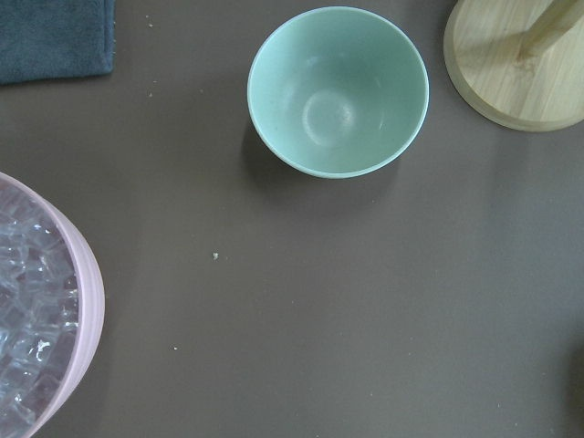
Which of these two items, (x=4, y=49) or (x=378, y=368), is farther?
(x=4, y=49)

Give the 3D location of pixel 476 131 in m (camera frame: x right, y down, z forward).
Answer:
(0.158, -0.074, 0.363)

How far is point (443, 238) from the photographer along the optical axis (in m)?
0.351

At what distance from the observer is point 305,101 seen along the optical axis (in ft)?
1.181

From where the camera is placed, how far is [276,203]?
362 mm

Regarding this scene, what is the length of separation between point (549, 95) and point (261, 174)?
25.2 cm

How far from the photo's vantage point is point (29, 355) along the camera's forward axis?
0.947ft

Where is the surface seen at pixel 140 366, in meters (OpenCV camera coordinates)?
(-0.126, 0.122, 0.347)

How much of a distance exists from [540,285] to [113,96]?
40.1 centimetres

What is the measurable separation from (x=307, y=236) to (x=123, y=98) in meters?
0.208

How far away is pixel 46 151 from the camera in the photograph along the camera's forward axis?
377 millimetres

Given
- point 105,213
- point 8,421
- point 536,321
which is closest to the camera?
point 8,421

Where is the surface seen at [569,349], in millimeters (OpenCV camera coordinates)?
(220, 105, 334)

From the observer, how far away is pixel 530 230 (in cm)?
34.9

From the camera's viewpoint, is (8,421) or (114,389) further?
(114,389)

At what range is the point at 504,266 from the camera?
0.346 metres

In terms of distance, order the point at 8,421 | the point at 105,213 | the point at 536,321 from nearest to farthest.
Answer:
the point at 8,421 < the point at 536,321 < the point at 105,213

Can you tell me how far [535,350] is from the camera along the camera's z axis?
1.099ft

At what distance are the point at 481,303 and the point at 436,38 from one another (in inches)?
9.21

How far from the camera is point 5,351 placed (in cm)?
29.4

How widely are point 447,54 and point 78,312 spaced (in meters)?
0.359

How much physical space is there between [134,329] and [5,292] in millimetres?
98

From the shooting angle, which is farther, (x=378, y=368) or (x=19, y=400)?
(x=378, y=368)
